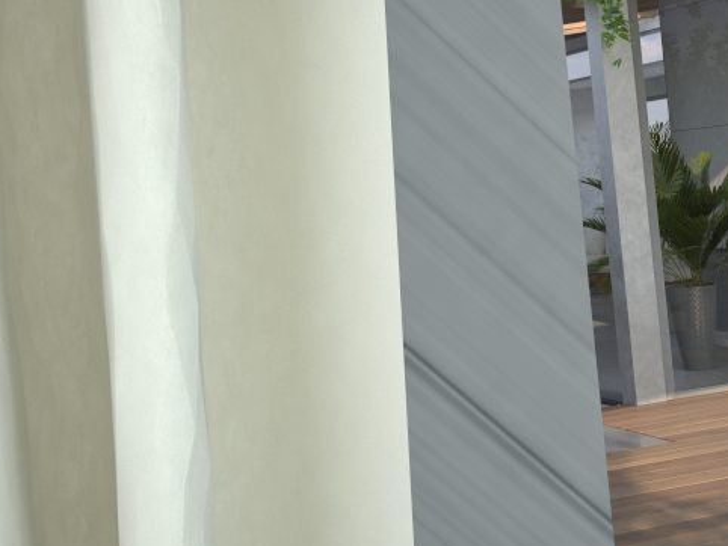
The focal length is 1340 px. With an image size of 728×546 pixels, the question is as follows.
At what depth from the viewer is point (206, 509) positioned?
22.2 inches

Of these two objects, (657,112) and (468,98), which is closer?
(468,98)

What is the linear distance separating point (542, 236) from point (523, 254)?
0.02 meters

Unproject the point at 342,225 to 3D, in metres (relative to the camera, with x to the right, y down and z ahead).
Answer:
(-0.01, -0.02, 0.62)

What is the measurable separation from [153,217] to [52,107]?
128 millimetres

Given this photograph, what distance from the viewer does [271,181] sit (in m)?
0.65

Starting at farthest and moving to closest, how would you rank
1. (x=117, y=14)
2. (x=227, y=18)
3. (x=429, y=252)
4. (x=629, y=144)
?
(x=629, y=144) → (x=429, y=252) → (x=227, y=18) → (x=117, y=14)

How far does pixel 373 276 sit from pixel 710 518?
17.4ft

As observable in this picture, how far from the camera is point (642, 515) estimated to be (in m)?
5.75

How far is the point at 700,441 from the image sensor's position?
714cm

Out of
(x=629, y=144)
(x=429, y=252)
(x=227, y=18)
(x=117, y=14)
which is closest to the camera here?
(x=117, y=14)

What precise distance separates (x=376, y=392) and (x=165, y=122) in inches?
6.4

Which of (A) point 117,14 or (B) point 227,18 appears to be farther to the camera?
(B) point 227,18

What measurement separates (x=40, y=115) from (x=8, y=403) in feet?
0.48

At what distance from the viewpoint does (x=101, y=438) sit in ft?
2.10

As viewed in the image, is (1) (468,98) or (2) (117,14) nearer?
(2) (117,14)

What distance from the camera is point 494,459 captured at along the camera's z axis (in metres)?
0.79

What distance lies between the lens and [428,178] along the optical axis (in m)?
0.77

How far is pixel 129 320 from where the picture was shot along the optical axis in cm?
55

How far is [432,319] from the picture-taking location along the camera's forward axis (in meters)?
0.77

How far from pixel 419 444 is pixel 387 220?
21cm

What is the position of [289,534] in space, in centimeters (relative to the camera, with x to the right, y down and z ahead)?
(-4, 13, 66)

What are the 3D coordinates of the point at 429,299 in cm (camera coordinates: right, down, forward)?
(4, 1, 77)
